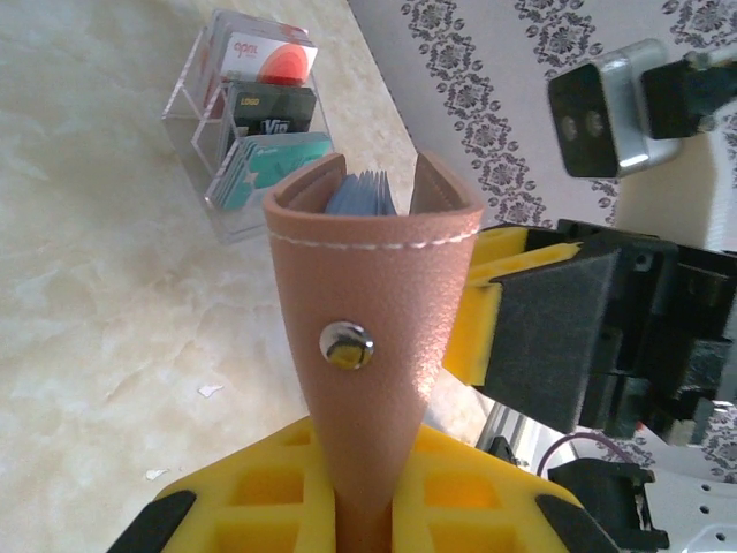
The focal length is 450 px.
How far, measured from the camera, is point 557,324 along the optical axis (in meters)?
0.136

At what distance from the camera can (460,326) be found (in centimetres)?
13.9

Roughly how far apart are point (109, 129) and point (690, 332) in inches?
11.87

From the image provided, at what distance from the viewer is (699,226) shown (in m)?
0.150

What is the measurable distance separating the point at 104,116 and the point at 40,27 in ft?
0.183

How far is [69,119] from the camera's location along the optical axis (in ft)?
0.822

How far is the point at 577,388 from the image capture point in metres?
0.140

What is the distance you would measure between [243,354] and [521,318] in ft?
0.667

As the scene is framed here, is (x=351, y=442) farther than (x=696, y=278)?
No

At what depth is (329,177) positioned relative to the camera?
0.276 ft

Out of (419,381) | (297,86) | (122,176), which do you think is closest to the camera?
(419,381)

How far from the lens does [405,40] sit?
644 mm

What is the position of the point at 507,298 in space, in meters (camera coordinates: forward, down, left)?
(0.134, 0.006, -0.043)

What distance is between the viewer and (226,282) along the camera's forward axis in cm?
30.0

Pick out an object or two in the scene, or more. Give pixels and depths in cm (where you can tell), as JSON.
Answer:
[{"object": "dark card", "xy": [274, 110], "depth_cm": 31.0}, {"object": "clear tray", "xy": [190, 115]}, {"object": "teal card", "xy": [267, 161], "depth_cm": 30.1}, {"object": "credit cards", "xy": [365, 191], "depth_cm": 8.2}, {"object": "snap stud", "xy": [347, 343], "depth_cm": 5.5}, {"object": "red-and-white card", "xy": [271, 55], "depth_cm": 29.8}]

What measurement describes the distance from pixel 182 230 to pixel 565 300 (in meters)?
0.234

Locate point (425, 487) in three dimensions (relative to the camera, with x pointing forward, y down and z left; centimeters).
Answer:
(6.8, 3.1, -1.0)

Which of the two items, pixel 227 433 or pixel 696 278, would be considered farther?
pixel 227 433
